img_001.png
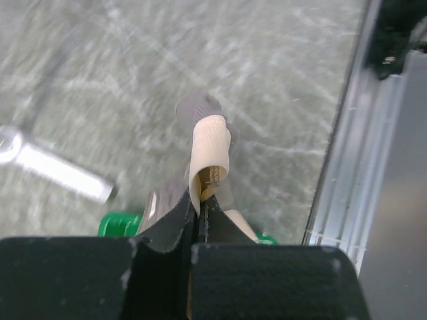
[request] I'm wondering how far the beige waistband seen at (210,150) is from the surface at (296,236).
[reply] about 36.1 centimetres
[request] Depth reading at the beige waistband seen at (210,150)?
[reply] about 10.2 centimetres
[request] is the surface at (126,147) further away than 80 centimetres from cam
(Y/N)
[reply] N
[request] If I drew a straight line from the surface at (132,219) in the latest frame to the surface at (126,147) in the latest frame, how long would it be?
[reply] about 13.4 centimetres
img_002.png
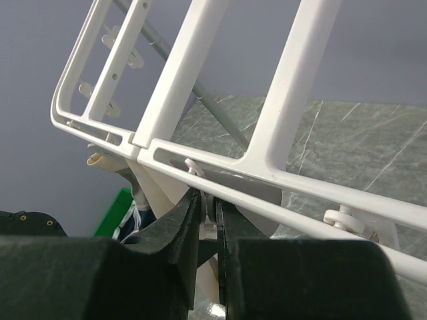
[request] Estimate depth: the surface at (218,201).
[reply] about 11.9 centimetres
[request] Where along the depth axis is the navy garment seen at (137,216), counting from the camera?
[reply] about 78.0 centimetres
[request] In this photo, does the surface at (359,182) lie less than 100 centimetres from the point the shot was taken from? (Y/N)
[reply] Y
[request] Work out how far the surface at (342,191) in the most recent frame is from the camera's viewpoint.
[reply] about 8.3 centimetres
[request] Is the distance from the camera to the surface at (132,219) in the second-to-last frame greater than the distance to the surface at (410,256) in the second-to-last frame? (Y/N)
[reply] N
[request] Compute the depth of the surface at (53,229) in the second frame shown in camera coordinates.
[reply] about 24.3 centimetres
